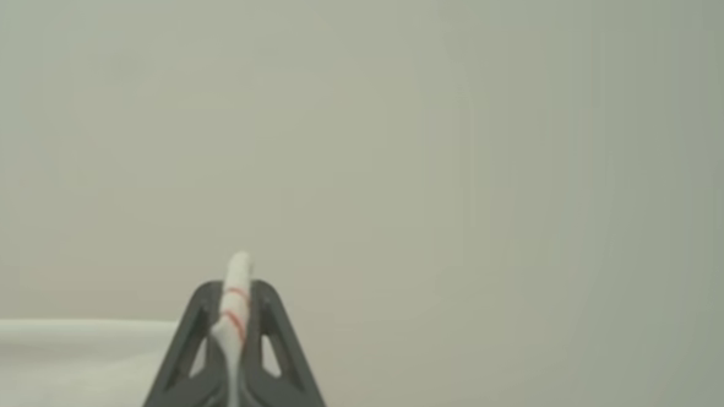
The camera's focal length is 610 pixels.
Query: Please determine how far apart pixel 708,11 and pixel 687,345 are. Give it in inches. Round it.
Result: 6 inches
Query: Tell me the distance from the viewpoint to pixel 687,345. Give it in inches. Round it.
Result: 13 inches
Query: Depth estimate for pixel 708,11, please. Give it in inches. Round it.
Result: 13 inches
